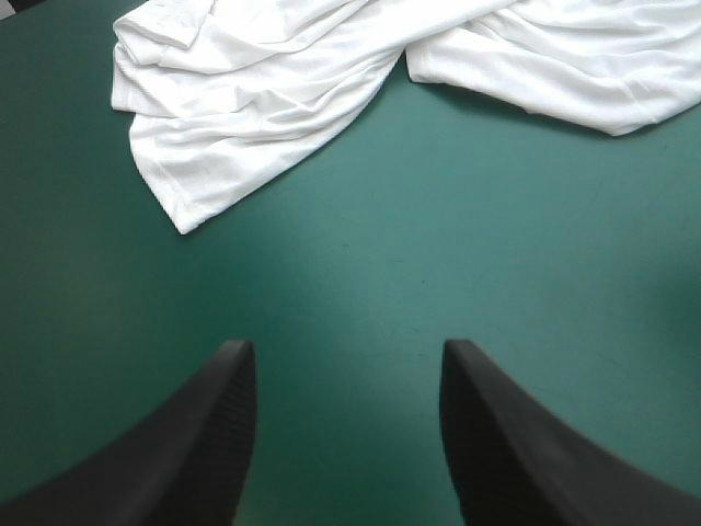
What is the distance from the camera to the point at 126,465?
0.234ft

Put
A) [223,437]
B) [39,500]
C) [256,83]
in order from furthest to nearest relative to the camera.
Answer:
[256,83] > [223,437] > [39,500]

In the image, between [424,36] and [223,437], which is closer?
[223,437]

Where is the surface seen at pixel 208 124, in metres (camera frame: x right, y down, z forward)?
(-0.124, -0.101, 0.490)

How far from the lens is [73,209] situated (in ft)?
1.56

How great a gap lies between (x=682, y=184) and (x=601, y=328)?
13.6 cm

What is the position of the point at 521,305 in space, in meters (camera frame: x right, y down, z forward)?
(0.132, 0.052, 0.408)

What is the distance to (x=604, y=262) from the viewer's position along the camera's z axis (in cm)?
41.3

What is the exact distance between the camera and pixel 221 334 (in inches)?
16.70

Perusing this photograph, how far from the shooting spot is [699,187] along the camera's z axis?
426 mm

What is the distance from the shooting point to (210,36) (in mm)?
515

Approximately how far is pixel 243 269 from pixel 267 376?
3.49 inches

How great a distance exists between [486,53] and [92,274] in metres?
0.39

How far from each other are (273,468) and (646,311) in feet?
0.96

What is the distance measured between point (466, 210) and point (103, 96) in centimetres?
35.3

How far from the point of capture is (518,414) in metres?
0.09

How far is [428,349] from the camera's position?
40.4 cm

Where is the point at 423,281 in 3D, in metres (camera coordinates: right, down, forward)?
(0.060, 0.035, 0.422)

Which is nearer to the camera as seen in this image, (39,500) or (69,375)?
(39,500)

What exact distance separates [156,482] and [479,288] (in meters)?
0.37

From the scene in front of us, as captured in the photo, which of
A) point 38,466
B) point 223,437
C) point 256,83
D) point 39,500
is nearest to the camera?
point 39,500

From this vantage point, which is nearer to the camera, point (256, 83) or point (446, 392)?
point (446, 392)

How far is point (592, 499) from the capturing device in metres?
0.06
